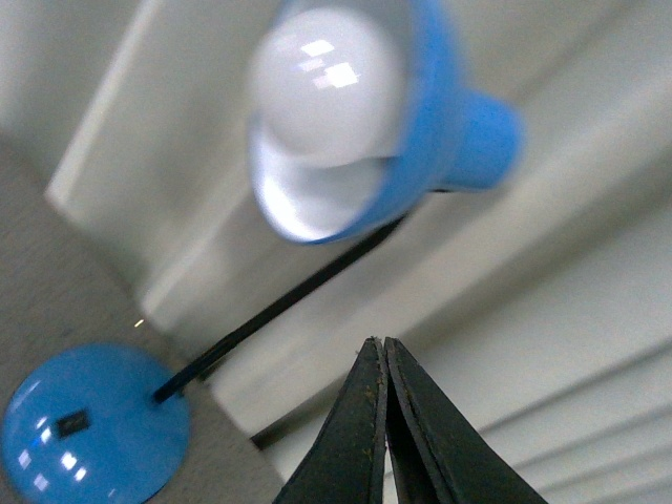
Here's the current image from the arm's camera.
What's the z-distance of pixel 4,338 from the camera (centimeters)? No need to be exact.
37 centimeters
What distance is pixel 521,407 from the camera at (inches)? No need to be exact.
12 inches
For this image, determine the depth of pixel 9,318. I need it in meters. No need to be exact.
0.37 meters
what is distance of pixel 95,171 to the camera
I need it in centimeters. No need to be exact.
39 centimeters
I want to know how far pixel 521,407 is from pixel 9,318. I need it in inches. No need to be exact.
17 inches
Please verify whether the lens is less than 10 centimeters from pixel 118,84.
no
